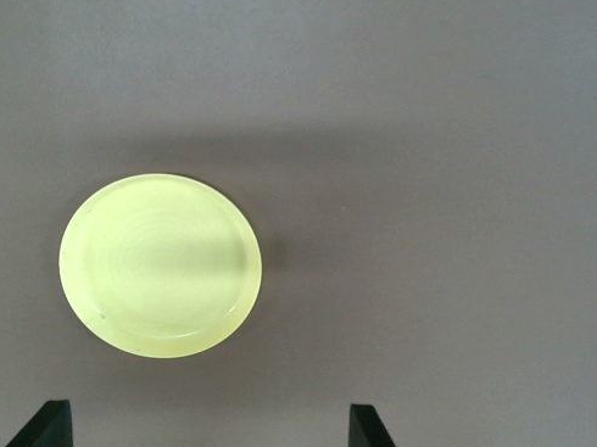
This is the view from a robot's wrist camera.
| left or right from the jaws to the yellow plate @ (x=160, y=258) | left |
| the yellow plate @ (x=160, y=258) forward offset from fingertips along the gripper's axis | 29 centimetres |
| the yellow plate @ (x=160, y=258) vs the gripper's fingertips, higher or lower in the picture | higher |
